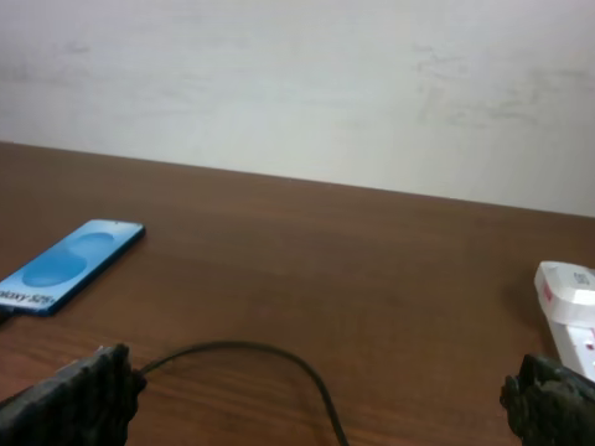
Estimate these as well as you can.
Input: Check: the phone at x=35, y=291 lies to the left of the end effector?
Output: yes
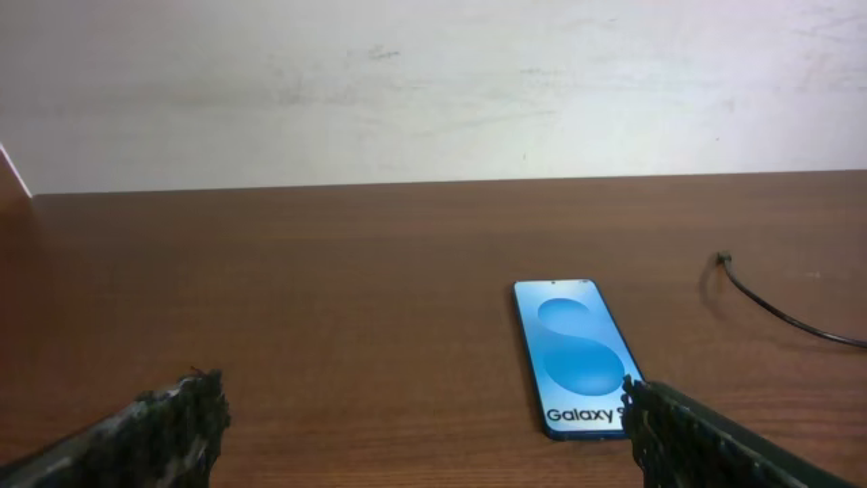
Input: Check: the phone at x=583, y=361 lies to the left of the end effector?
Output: no
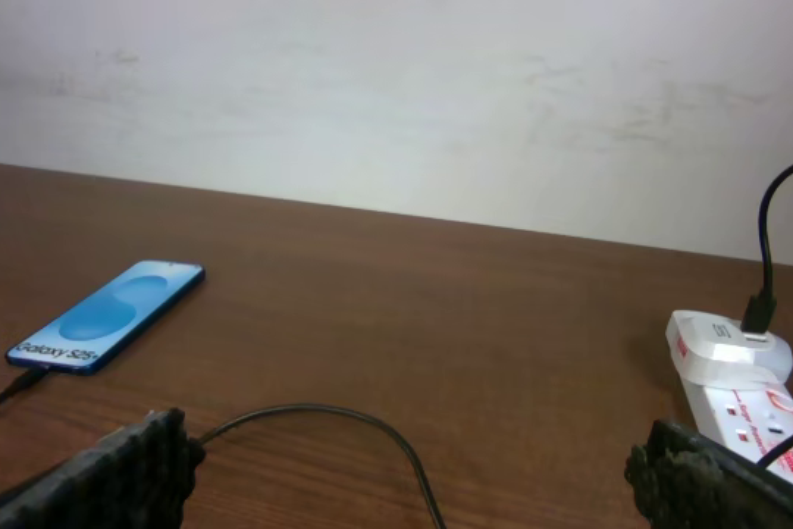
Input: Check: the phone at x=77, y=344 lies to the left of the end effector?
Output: yes
